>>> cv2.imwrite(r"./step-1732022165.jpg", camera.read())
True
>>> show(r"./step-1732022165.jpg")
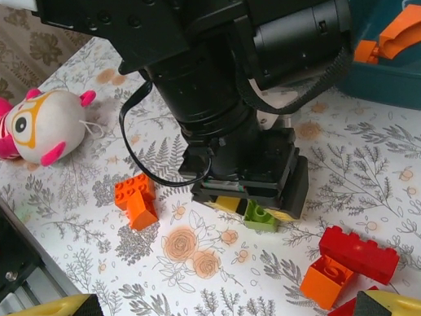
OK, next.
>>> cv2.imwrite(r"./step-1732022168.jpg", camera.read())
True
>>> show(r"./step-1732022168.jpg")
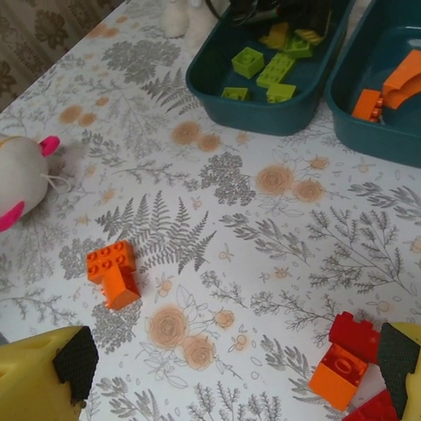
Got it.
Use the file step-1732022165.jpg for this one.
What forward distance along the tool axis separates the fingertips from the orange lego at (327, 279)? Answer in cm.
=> 13.9 cm.
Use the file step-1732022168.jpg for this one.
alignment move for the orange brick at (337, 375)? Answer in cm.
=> 7.8 cm right, 14.9 cm down.
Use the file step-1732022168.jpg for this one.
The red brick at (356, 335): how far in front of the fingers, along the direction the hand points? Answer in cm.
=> 13.0 cm.
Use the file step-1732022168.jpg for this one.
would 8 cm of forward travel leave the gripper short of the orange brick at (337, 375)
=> Yes.
